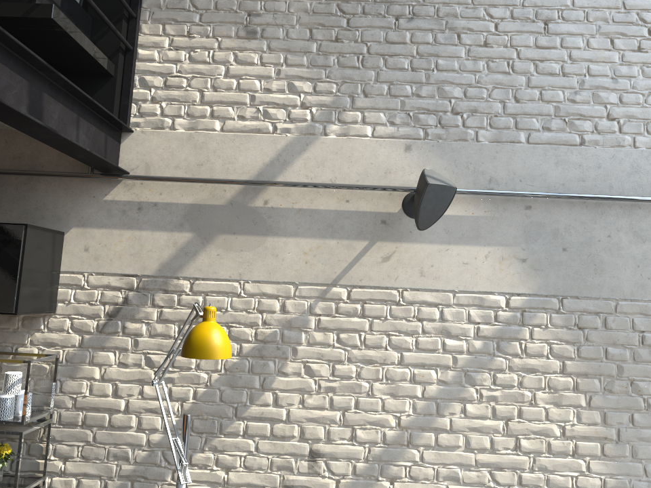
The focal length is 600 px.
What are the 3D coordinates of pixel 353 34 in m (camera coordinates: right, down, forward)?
(0.15, -1.14, 3.21)

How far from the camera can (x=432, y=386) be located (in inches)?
120

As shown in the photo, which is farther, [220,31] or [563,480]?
[220,31]

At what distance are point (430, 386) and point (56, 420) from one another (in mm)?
1896

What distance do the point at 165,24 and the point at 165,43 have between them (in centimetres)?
12

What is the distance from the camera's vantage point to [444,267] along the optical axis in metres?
3.09

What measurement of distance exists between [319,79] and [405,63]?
1.56 ft

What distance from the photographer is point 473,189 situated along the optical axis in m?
3.08

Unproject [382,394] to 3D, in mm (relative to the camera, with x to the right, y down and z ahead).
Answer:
(287, 750, 3058)

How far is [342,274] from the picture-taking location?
3.11m

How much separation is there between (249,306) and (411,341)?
848 millimetres

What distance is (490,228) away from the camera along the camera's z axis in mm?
3105

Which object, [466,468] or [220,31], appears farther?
[220,31]

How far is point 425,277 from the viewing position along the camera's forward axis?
309cm

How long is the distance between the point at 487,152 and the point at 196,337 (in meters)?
1.78

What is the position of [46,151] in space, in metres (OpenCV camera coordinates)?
(-1.51, -0.50, 3.21)

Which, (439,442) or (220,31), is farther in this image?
(220,31)

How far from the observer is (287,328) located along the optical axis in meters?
3.10

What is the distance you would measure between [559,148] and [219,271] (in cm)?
189

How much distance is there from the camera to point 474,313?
307cm

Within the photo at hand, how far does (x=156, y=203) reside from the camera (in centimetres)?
317
